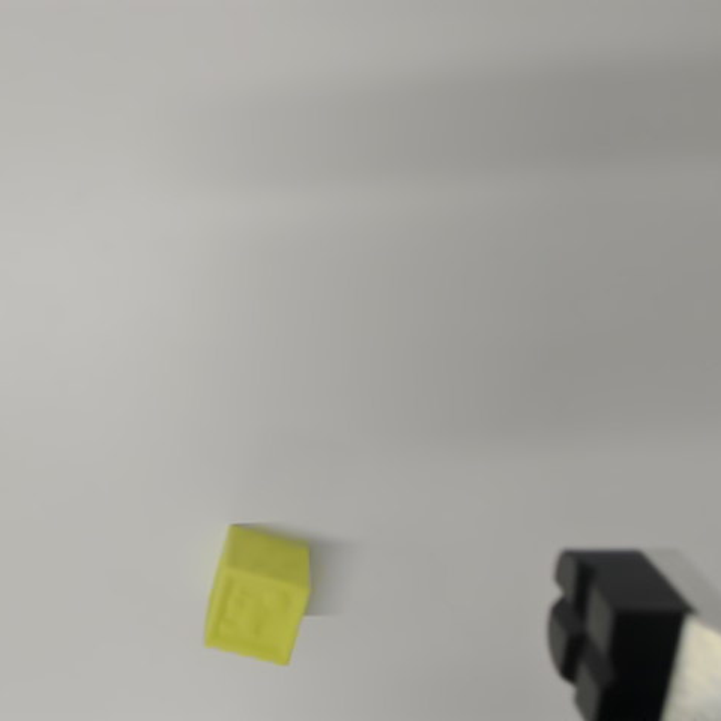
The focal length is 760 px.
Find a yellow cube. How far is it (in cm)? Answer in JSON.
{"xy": [259, 595], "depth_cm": 45.6}
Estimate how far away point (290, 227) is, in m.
0.457
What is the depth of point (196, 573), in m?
0.510
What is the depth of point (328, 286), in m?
0.464
